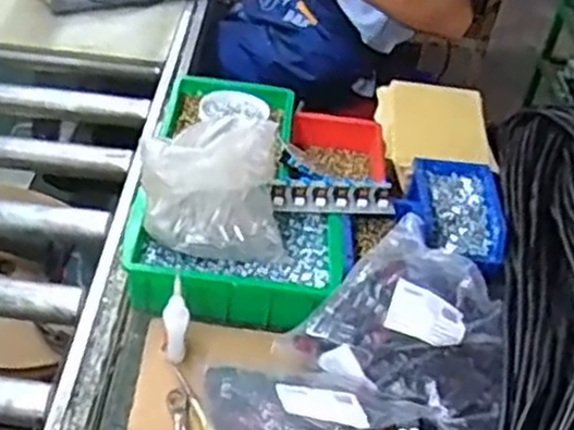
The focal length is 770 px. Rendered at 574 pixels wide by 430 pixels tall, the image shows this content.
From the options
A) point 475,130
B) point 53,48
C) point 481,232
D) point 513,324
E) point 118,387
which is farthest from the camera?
point 53,48

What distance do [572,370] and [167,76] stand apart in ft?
2.85

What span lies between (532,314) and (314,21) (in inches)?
40.06

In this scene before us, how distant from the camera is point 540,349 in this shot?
0.84m

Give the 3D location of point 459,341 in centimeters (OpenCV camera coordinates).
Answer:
(18.1, 13.4, 84.0)

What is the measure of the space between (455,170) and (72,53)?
73.7 cm

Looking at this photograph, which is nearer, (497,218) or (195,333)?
(195,333)

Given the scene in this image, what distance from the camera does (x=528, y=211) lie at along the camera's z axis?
1089 mm

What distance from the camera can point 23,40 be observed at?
55.57 inches

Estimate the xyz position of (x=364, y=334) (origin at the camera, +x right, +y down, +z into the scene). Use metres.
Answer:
(0.081, 0.127, 0.828)

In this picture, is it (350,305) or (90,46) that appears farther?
(90,46)

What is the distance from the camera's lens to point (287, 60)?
1.71 m

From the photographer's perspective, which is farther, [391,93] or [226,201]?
[391,93]

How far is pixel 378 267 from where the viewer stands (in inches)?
34.69

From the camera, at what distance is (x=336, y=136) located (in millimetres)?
1202

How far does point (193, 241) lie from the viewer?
2.912ft

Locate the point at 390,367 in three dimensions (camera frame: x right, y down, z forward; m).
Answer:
(0.107, 0.160, 0.820)

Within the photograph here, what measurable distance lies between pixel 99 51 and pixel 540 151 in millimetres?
787

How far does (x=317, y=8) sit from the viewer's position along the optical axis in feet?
5.71

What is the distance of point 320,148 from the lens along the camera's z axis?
1194mm

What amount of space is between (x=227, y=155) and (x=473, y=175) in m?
0.40

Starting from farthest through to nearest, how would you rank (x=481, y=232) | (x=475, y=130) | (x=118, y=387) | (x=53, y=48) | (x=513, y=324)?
(x=53, y=48) > (x=475, y=130) > (x=481, y=232) > (x=513, y=324) > (x=118, y=387)

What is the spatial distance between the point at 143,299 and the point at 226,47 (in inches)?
38.93
